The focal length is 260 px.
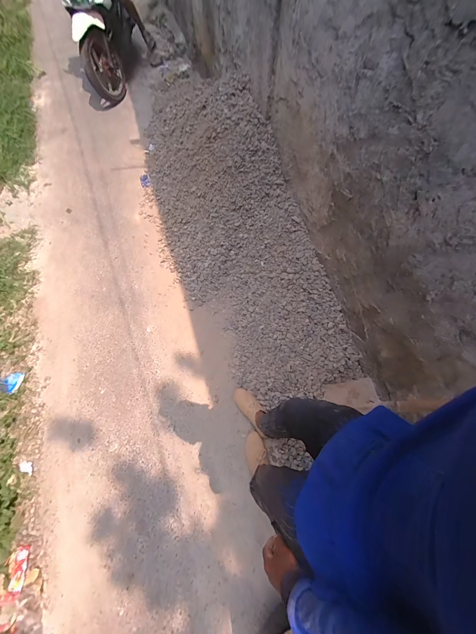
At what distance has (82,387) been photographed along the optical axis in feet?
4.746

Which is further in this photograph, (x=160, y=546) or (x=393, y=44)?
(x=160, y=546)

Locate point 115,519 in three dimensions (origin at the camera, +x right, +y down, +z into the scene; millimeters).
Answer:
(-556, 919, 1186)

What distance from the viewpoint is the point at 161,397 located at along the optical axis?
4.615ft

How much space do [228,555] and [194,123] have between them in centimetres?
276.1

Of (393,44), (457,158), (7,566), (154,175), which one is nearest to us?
(457,158)

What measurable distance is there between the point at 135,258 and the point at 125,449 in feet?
3.989

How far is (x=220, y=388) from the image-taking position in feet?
4.737

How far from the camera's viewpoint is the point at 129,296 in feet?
5.561

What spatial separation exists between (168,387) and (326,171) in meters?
1.300

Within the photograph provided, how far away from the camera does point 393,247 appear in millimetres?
880

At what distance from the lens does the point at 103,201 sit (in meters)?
2.172

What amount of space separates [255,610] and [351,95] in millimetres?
1966

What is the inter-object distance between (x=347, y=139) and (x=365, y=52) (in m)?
0.222

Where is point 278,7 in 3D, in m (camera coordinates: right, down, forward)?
(0.189, -1.452, 1.229)

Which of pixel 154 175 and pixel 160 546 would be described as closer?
pixel 160 546

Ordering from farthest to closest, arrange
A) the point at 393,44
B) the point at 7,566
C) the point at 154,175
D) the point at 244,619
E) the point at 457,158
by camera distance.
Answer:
the point at 154,175 > the point at 7,566 > the point at 244,619 > the point at 393,44 > the point at 457,158

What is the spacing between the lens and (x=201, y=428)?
134.6 centimetres

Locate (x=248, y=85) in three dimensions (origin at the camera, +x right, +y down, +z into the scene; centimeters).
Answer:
(7.0, -151.2, 171.1)

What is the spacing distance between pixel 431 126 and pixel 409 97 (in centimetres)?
11.8

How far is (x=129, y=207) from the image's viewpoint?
6.956 feet

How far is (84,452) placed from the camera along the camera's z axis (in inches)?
51.69

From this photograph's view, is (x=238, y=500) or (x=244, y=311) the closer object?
(x=238, y=500)
